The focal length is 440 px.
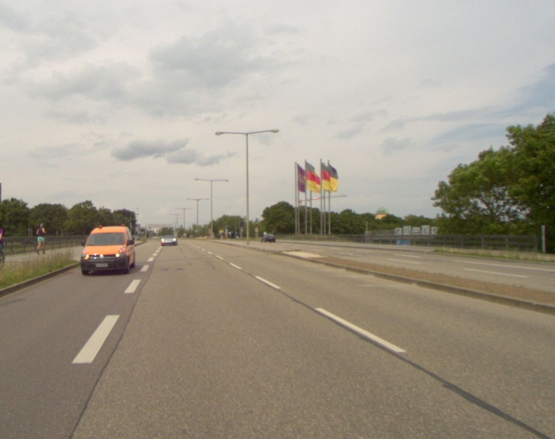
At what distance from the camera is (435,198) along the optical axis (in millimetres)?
41553

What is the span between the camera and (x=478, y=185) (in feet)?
125

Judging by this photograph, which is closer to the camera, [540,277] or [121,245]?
[121,245]

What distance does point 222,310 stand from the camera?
889 cm

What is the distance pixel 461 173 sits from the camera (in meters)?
37.0

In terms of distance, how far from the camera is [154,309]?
8.92 metres

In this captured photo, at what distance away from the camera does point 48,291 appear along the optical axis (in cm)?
1142

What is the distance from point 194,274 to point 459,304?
8.56 meters

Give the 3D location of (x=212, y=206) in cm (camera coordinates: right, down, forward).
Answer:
(-1174, -225, 7431)

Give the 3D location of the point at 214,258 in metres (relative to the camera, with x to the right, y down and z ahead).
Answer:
(-3.65, 2.15, 23.90)

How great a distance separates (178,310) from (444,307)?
5318 mm

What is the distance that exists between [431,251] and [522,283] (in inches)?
794

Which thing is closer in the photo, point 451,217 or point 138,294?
point 138,294

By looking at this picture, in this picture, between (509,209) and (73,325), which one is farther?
(509,209)

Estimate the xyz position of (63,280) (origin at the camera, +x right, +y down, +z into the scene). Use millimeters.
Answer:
(-7602, 2145, 14122)

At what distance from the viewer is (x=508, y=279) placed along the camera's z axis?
54.6 feet

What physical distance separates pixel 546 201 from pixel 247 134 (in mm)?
21238

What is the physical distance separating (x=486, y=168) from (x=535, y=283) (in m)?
24.4

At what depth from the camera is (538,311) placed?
902 cm

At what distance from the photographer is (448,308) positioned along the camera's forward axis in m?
10.1

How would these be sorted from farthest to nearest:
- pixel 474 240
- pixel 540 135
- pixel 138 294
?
1. pixel 474 240
2. pixel 540 135
3. pixel 138 294

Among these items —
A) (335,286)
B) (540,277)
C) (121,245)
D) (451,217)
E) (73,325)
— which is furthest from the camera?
(451,217)

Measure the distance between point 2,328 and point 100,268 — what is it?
7829 mm
